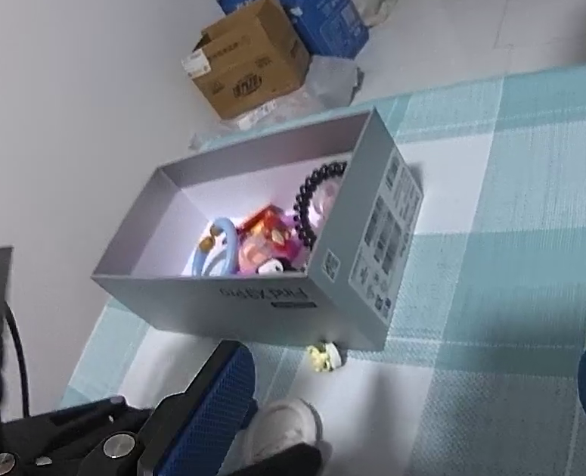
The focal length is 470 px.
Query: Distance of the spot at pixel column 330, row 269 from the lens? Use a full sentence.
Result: The range from the camera to the spot at pixel column 330, row 269 is 17.7 centimetres.
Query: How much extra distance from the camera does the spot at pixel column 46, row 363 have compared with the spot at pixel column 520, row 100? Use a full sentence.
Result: Seen from the camera, the spot at pixel column 46, row 363 lies further off than the spot at pixel column 520, row 100 by about 70.3 centimetres.
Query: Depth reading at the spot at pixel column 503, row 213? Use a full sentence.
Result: Relative to the camera, the spot at pixel column 503, row 213 sits at a depth of 20.8 centimetres.
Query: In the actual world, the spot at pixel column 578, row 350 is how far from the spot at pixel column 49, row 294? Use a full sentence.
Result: The vector from the spot at pixel column 578, row 350 to the spot at pixel column 49, row 294 has a length of 107.6 centimetres.
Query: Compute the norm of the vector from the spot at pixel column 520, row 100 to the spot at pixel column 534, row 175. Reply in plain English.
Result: Straight-line distance, the spot at pixel column 520, row 100 to the spot at pixel column 534, row 175: 6.9 centimetres.
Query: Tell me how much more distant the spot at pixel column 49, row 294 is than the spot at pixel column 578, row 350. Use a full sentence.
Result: How much farther the spot at pixel column 49, row 294 is than the spot at pixel column 578, row 350 from the camera: 82.9 centimetres.
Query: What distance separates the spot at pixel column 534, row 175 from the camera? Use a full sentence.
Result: The distance between the lens and the spot at pixel column 534, row 175 is 21.0 centimetres.
